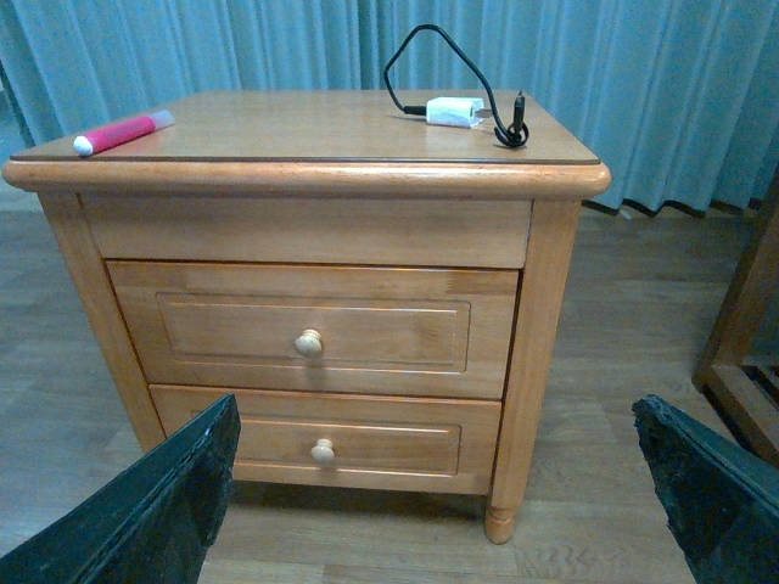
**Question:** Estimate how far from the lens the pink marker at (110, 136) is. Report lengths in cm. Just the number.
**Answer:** 39.3

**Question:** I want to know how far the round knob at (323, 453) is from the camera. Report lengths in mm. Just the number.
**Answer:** 514

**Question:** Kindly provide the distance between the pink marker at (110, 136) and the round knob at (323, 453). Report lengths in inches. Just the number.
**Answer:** 14.1

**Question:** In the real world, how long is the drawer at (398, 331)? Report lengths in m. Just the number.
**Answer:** 0.358

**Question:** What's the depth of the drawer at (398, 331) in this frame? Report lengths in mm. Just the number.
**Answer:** 443

